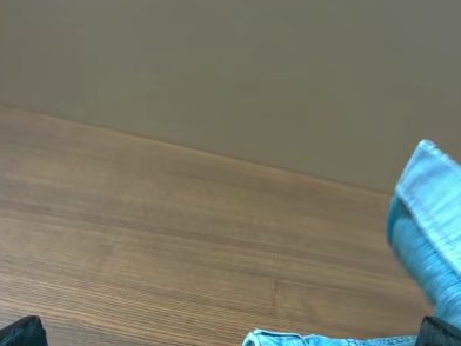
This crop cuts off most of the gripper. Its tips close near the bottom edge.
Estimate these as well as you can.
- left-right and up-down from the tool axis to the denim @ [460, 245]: Right 10.3 centimeters; down 2.2 centimeters.
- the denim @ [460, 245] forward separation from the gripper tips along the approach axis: 7.6 centimeters.
